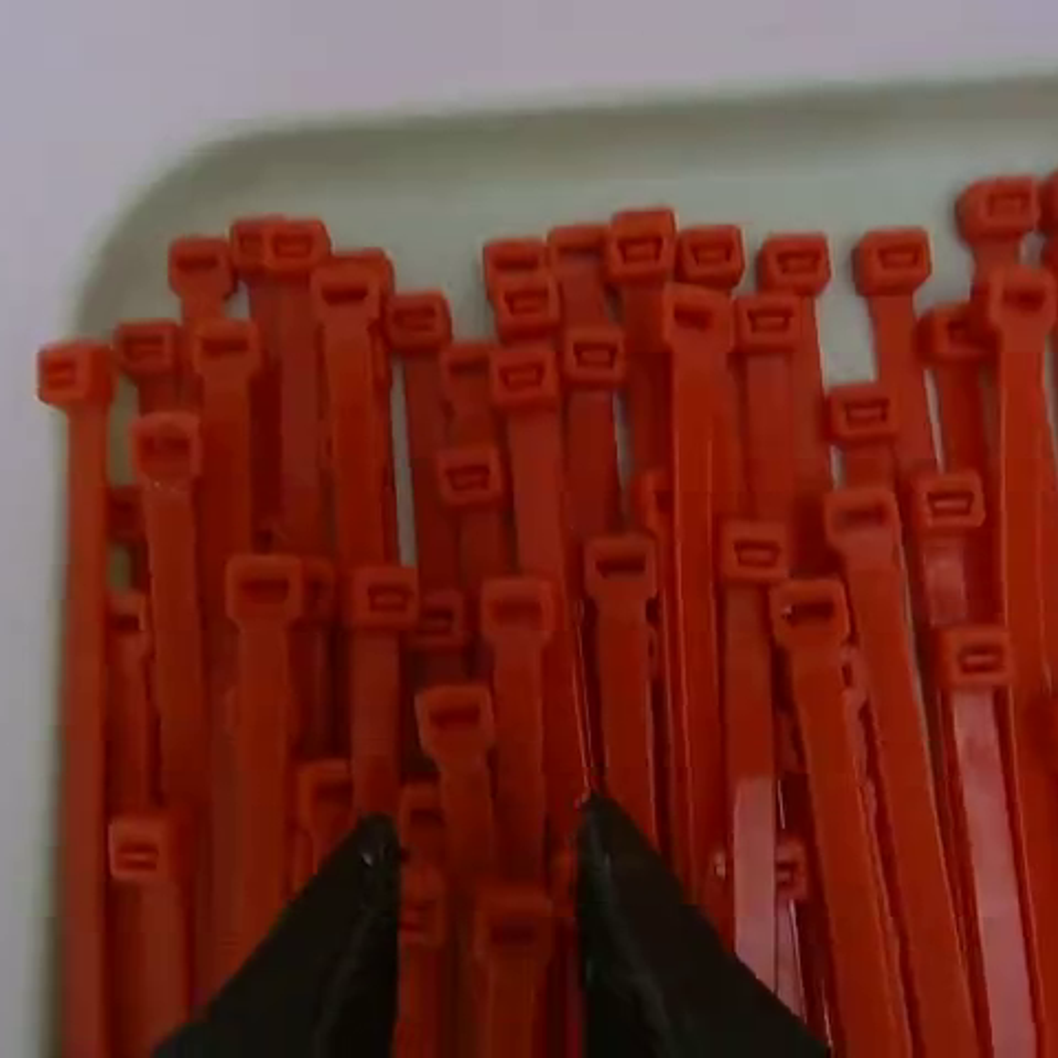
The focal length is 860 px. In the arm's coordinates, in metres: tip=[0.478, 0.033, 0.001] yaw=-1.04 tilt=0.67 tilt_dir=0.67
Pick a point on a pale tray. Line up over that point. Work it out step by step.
Pale tray: at (424, 166)
Spot straight below the gripper: (500, 835)
Error right in the picture ≈ -0.010 m
Error up in the picture ≈ 0.095 m
Picture right, in the arm's axes = (cos(yaw), sin(yaw)) = (cos(-1.04), sin(-1.04)) = (0.506, -0.862)
Picture up, in the arm's axes = (-sin(yaw), cos(yaw)) = (0.862, 0.506)
Move = error right · picture right + error up · picture up = -0.010 · (0.506, -0.862) + 0.095 · (0.862, 0.506) = (0.077, 0.057) m
Goal = tip + move = (0.478, 0.033) + (0.077, 0.057) = (0.555, 0.090) m
Distance to move = √(0.077² + 0.057²) = 0.096 m
Lined up before the move (within 0.02 m)? 0.096 ≥ 0.02, so no
